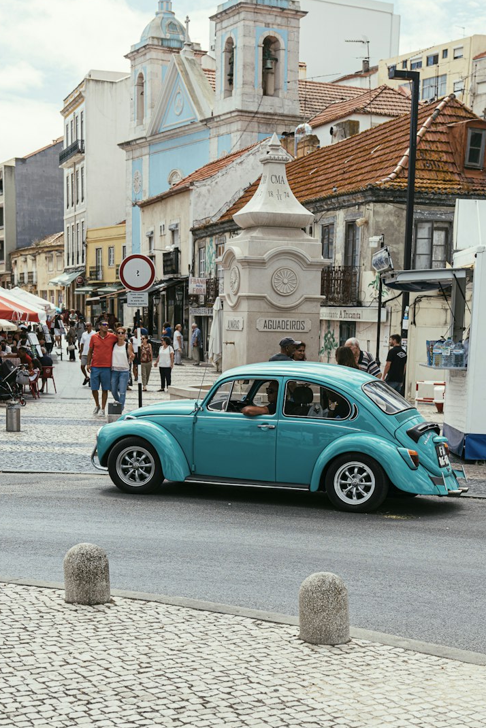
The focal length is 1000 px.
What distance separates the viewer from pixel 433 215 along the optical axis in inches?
1111

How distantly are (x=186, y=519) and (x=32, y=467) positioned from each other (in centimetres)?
425

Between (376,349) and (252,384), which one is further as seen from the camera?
(376,349)

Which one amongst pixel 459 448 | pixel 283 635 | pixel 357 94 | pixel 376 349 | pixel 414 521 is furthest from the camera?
pixel 357 94

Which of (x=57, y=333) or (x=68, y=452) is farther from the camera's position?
(x=57, y=333)

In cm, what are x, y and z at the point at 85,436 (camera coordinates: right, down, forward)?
(-277, 127, 1768)

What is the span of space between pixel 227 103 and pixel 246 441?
38778mm

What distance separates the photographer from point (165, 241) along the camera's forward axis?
161ft

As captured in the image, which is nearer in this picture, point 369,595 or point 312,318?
point 369,595

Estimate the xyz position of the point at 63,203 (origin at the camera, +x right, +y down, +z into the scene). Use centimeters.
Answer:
(-1407, -1264, 7857)

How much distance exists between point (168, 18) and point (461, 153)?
101 ft

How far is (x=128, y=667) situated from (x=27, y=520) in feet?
15.7

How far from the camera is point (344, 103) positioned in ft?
155

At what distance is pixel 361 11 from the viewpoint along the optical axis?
68.7m

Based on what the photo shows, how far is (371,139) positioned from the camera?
31.9 m

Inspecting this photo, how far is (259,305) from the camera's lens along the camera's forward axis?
18.3 m

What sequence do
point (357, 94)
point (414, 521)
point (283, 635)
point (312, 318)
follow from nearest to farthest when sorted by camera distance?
1. point (283, 635)
2. point (414, 521)
3. point (312, 318)
4. point (357, 94)

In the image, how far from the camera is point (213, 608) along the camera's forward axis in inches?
273

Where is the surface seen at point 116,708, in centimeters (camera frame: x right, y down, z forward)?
(-63, 172, 507)

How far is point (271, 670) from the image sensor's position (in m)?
5.74

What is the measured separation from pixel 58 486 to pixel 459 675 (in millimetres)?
7594

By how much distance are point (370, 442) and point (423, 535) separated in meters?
1.20

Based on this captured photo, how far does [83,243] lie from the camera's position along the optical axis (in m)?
67.3
